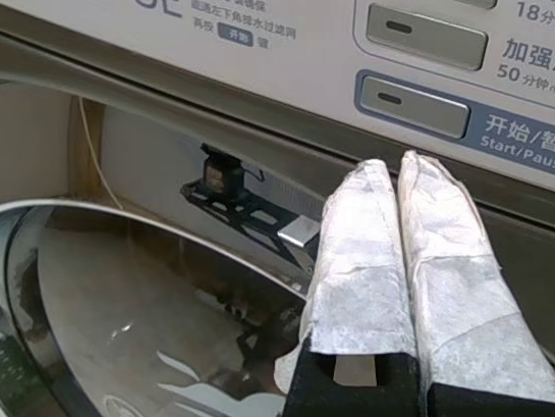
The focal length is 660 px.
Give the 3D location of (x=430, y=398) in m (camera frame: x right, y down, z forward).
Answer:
(0.019, 0.023, 0.080)

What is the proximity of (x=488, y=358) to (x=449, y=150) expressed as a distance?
0.323ft

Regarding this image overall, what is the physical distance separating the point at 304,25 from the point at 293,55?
11mm

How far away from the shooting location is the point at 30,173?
1.060 feet

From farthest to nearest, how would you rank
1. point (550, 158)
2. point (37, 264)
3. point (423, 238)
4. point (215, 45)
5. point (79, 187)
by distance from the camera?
point (37, 264) → point (79, 187) → point (215, 45) → point (550, 158) → point (423, 238)

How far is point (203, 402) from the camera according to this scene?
40.6 centimetres

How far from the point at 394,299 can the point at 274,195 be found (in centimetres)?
14.6

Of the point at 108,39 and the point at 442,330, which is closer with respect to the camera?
the point at 442,330

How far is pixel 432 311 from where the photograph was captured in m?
0.091

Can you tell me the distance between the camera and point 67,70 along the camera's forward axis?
0.779 feet

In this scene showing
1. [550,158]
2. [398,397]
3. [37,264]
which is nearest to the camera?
[398,397]

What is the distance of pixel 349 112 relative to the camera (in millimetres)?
180

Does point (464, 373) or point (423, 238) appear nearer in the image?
point (464, 373)

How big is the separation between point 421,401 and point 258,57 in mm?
124

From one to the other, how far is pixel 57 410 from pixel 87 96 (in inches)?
16.39

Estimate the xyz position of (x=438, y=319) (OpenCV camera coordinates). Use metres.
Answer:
(0.022, 0.015, 0.089)

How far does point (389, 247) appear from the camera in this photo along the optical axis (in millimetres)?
105

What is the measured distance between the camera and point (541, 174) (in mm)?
163

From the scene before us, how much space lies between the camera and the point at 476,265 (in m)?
0.099

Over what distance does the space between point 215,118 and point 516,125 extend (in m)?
0.097

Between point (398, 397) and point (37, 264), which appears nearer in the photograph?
point (398, 397)

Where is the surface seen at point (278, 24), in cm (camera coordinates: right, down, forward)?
(0.1, -4.8, 17.2)

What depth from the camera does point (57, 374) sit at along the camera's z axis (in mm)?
570
